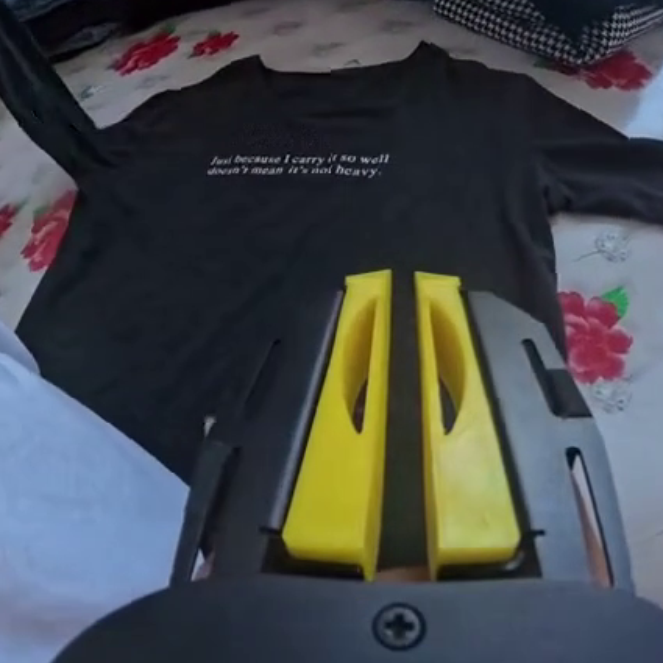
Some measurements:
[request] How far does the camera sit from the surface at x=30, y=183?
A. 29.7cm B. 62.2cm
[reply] B.
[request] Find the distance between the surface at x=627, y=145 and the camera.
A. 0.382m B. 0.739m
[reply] A.
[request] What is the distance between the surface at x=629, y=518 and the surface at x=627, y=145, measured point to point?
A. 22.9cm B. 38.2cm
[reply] B.
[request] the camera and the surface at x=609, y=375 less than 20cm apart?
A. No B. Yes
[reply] A.
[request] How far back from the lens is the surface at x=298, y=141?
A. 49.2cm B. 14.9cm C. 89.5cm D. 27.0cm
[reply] A.
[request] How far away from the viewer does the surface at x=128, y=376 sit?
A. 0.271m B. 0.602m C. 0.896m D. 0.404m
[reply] D.
